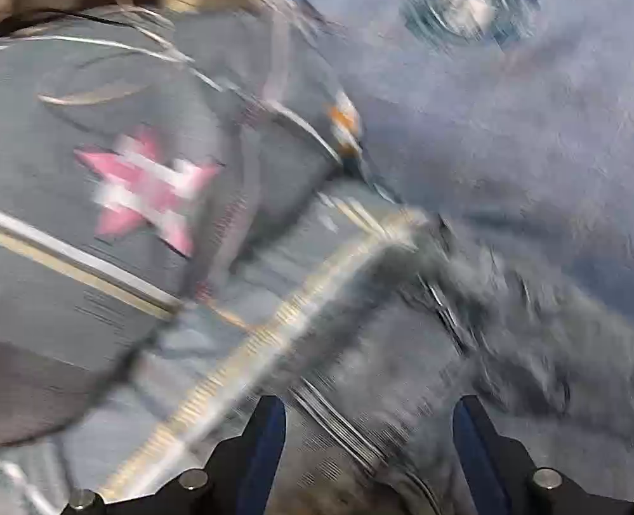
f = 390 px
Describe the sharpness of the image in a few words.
Blurry, with soft fabric details
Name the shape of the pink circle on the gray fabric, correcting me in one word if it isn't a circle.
Star
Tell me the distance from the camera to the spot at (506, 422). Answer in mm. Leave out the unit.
232
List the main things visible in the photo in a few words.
Gray and blue fabric items, star decoration, gripper fingers
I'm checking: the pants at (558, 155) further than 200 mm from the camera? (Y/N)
Y
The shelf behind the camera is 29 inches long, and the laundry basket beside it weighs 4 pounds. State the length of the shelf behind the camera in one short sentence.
The shelf behind the camera is 29 inches long.
